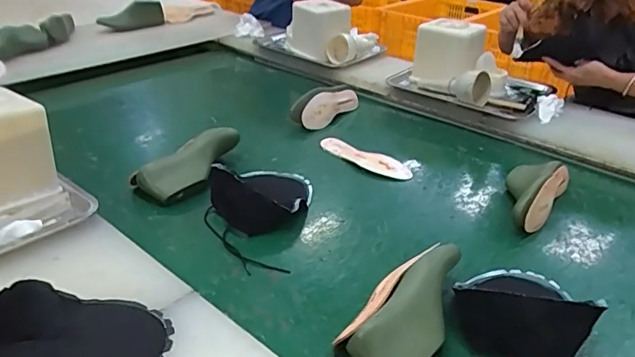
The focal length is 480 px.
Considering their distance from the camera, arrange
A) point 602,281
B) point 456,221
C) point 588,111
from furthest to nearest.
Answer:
point 588,111
point 456,221
point 602,281

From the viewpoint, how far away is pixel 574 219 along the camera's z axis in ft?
2.923

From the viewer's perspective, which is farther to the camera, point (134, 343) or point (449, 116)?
point (449, 116)

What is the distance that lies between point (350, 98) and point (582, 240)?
0.678 m

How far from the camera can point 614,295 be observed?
72.4cm

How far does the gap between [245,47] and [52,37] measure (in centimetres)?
65.5

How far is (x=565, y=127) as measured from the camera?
1.173 metres

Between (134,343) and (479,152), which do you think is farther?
(479,152)

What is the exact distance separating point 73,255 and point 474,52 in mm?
1079

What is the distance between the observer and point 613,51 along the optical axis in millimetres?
1250

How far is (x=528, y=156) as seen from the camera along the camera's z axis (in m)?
1.135

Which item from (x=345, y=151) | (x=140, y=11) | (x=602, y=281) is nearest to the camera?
(x=602, y=281)

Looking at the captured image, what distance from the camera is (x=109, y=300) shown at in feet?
2.034

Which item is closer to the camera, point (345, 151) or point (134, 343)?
point (134, 343)

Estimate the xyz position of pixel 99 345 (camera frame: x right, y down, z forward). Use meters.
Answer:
(-0.249, 0.191, 0.551)

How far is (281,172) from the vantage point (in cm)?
102.3

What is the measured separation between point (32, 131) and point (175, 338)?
41.4cm

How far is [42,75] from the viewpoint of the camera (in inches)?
58.76

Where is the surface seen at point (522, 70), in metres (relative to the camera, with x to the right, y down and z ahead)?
(0.903, -0.478, 2.130)

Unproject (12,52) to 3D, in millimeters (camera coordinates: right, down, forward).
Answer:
(-1056, -435, 1674)

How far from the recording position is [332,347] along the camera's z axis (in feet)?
2.032

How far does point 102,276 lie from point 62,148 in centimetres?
61.3

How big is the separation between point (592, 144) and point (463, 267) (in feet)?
1.925
